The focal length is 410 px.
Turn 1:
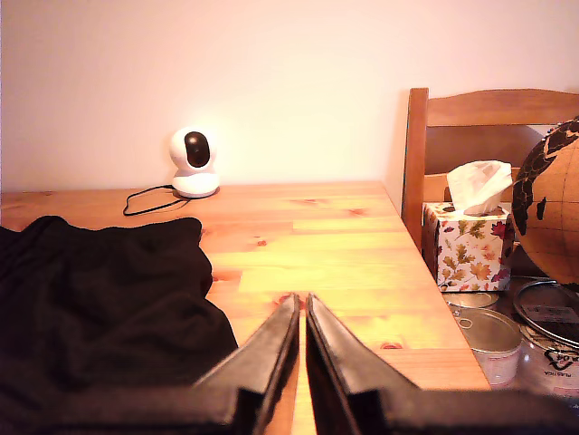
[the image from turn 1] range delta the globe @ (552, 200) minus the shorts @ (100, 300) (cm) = 7
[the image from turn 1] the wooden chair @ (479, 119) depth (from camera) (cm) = 73
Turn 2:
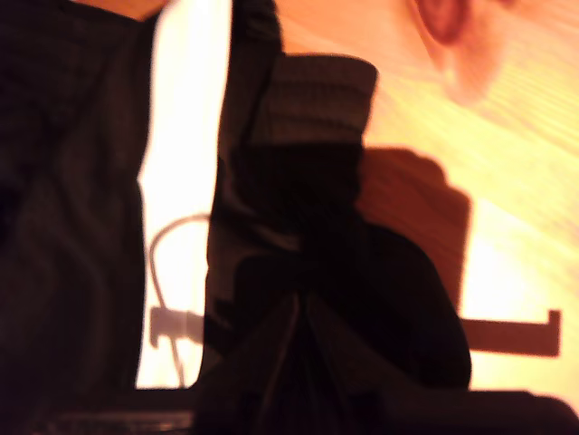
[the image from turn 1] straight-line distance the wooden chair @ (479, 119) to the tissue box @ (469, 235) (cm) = 22
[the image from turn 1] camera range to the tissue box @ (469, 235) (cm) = 66
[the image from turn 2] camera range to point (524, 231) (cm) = 18
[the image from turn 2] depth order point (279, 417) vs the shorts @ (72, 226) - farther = shorts @ (72, 226)
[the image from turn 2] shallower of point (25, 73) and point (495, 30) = point (495, 30)
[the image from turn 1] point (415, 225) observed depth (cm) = 77
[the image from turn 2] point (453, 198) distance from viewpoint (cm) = 19
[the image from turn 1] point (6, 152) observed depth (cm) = 79
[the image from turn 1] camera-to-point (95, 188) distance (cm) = 82
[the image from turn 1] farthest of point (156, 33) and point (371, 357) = point (156, 33)
